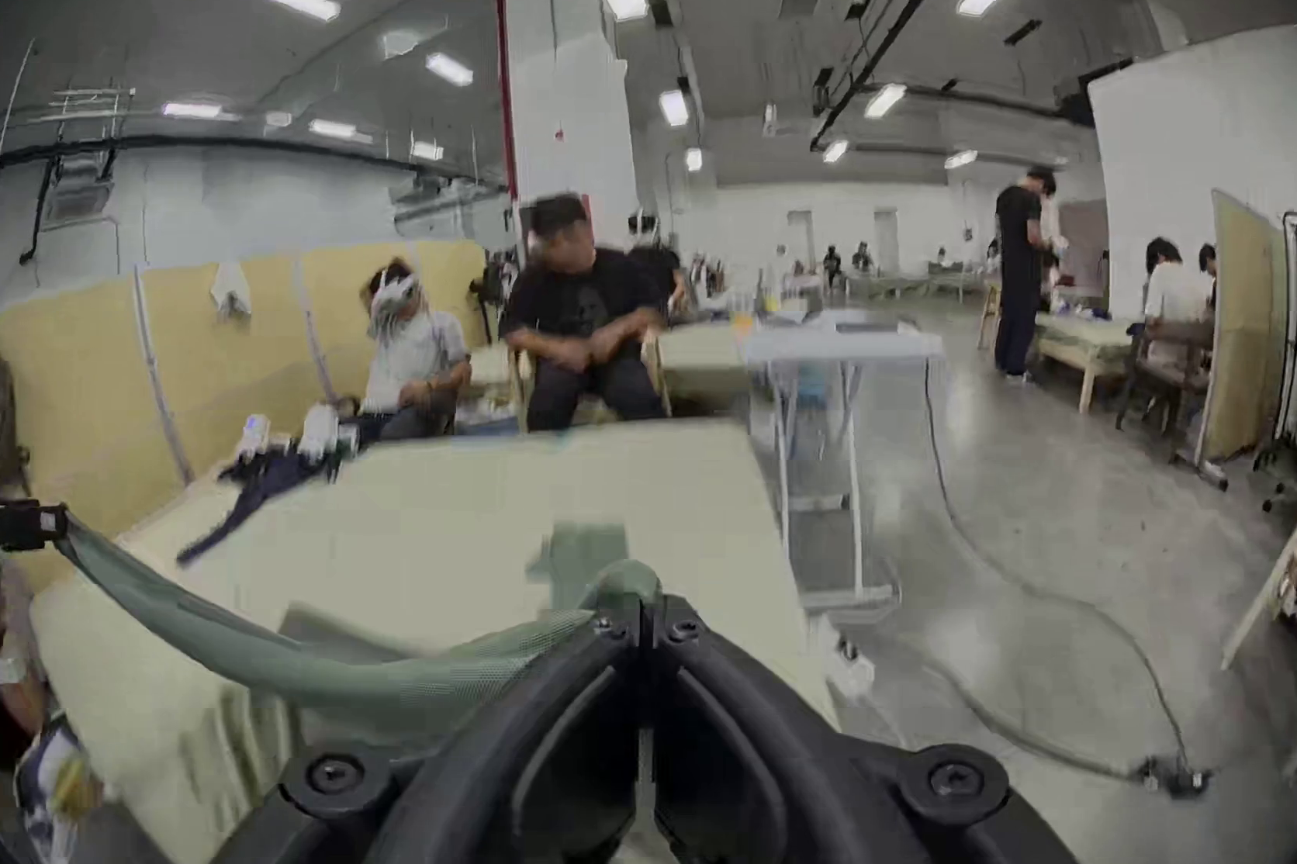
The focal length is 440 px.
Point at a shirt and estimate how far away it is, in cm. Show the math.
Position in the image: (558, 305)
Edge pixels: (503, 314), (648, 279)
Apparent size = sqrt((648 - 503)^2 + (314 - 279)^2) = 149 px
Actual size: about 52.8 cm
Distance = focal length * actual size / apparent size = 440 * 52.8 / 149 = 155.9 cm
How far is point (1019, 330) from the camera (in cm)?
243.7
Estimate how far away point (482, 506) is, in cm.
74.8
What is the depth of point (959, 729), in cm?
61.1
